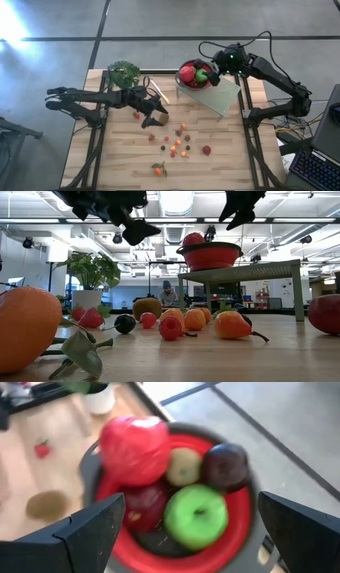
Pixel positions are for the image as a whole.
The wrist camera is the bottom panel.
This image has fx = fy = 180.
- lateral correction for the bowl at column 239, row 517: right by 6.1 centimeters
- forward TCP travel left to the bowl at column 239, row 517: 8.9 centimeters
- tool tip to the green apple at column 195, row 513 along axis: 8.1 centimeters
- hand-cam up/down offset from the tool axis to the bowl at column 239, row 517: down by 7.4 centimeters
